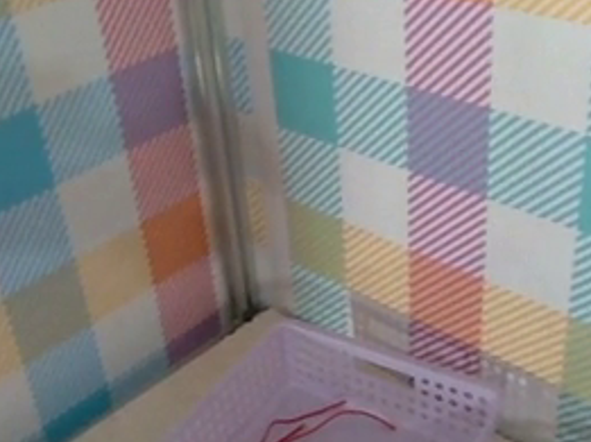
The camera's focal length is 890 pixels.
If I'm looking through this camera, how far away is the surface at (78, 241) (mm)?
925 millimetres.
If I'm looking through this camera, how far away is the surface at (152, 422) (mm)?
942 millimetres.
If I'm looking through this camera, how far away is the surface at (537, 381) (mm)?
840 millimetres.
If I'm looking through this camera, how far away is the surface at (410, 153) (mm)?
829 millimetres.
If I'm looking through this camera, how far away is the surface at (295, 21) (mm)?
860 millimetres.
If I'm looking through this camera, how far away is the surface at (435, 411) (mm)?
870 millimetres.
